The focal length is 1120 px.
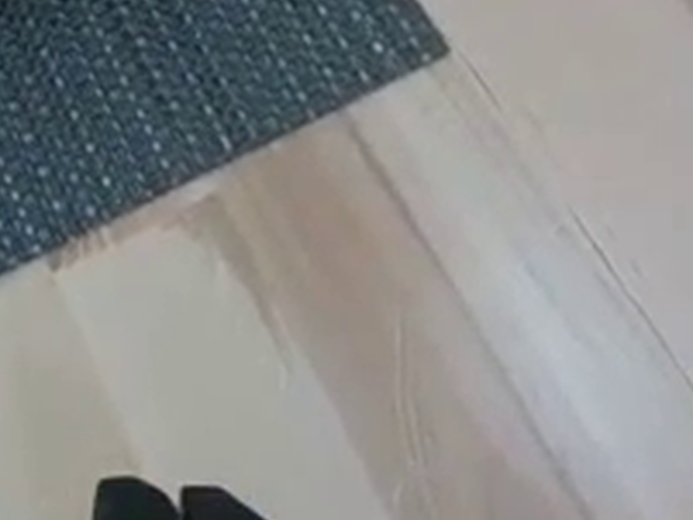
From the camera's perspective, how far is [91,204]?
0.27 meters

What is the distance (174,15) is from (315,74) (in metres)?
0.04

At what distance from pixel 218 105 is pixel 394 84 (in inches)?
1.63

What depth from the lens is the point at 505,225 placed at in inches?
10.43

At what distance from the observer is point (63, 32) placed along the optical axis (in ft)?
0.93

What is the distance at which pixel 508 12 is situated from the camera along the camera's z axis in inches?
11.18

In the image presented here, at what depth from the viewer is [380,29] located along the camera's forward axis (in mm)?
282

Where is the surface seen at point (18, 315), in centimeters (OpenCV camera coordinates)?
(-7.7, 1.3, 25.7)

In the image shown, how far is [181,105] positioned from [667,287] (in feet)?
0.38

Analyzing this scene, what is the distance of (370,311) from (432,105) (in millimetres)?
53

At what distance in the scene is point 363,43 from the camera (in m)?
0.28

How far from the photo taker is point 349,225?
0.27 m

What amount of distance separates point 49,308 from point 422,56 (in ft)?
0.35

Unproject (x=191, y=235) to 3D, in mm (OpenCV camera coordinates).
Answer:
(-37, -6, 264)

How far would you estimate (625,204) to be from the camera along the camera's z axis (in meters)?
0.27

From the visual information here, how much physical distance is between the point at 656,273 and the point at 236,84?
0.339 feet

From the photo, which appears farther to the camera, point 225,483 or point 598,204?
point 598,204

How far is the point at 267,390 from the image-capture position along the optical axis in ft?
0.82

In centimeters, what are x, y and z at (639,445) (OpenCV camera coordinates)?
(5.8, 3.8, 24.7)
